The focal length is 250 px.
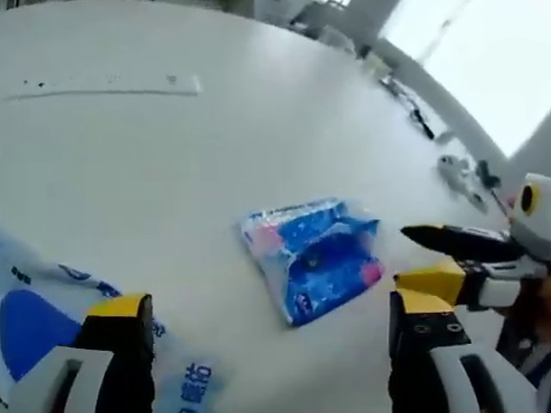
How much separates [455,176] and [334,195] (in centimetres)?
51.6

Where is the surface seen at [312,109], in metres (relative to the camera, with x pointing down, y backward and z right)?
(-0.179, -0.443, 0.070)

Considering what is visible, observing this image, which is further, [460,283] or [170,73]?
[170,73]

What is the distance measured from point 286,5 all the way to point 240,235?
3.266 meters

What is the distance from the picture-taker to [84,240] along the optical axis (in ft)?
0.500

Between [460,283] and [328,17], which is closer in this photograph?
[460,283]

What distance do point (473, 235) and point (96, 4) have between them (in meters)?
0.948

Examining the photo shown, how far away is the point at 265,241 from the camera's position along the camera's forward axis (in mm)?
205

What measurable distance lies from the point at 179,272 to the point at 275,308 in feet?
0.266

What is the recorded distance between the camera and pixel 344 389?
0.172 m

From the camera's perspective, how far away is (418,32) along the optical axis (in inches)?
65.32

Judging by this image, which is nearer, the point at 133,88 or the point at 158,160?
the point at 158,160

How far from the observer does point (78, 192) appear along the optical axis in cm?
16.8

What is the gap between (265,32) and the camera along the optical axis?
2.254 feet

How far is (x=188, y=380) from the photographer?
12.6 cm

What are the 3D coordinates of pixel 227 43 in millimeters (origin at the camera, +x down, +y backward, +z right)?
(-371, -487, -106)

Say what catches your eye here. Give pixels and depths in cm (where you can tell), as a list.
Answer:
- larger white bag (35, 319)
- white table (214, 38): 48.1 cm
- small blue tissue pack (313, 256): 22.2 cm

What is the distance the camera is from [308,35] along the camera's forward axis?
5.278 ft
